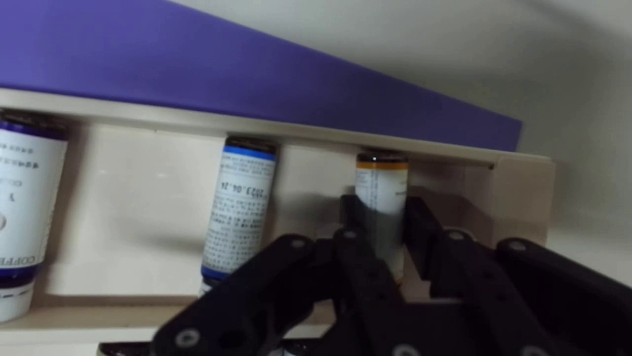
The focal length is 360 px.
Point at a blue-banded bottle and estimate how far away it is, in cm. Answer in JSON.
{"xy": [239, 202], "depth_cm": 15.2}
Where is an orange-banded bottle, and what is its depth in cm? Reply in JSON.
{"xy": [381, 181], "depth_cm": 16.1}
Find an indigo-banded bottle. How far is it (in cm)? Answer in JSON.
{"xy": [25, 198], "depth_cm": 13.5}
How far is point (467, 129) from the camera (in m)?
0.208
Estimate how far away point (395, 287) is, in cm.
9.3
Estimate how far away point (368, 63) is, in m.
0.191
